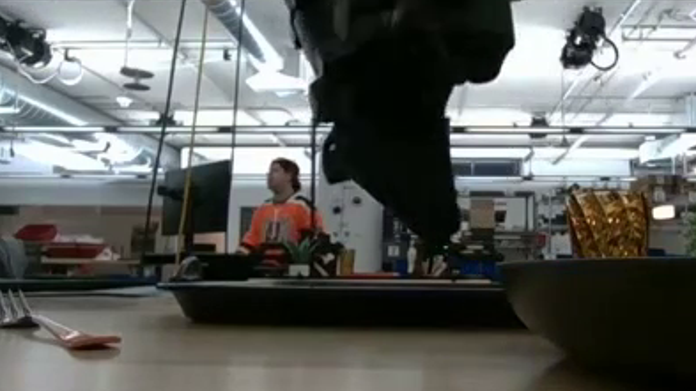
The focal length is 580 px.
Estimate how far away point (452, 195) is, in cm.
26.7
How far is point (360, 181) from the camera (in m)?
0.307
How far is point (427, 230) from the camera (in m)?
0.292
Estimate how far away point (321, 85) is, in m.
0.294
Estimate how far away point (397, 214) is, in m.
0.297
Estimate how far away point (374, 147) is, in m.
0.261
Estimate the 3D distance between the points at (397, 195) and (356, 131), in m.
0.047
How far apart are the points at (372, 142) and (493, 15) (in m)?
0.100
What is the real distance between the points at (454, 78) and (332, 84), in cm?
6.5
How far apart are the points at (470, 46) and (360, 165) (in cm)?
8.7
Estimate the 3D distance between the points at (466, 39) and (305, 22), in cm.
8.3
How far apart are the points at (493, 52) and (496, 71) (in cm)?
1.8
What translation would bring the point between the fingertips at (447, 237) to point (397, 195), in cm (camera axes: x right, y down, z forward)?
-2.5, -2.1, 1.8
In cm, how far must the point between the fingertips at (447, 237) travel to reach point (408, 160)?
4.5
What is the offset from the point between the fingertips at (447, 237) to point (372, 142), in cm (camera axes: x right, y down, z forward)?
-3.4, -4.4, -2.2
